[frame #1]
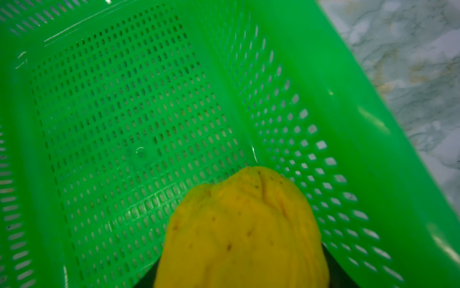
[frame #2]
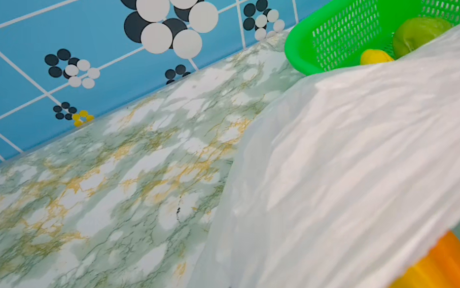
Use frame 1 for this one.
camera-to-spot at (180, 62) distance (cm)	16.0
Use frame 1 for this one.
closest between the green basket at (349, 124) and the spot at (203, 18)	green basket at (349, 124)
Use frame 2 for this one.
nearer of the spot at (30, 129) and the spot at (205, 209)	spot at (205, 209)
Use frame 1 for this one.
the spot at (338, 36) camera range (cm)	6.0
